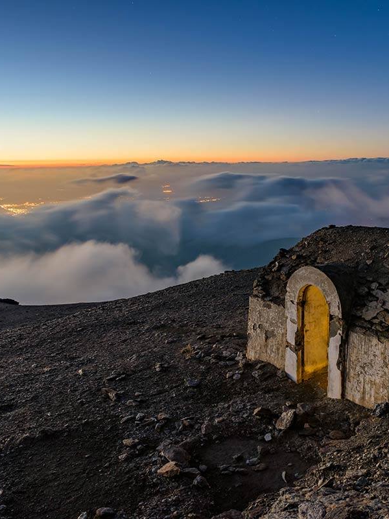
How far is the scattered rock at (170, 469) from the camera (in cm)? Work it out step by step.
Endpoints: (157, 472), (180, 467)
Real size ~ 38.9 cm
Size in pixels = sqrt((180 - 157)**2 + (472 - 467)**2) = 24 px
Focal length ~ 470 px
Depth = focal length * real size / size in pixels = 470 * 38.9 / 24 = 761.8 cm
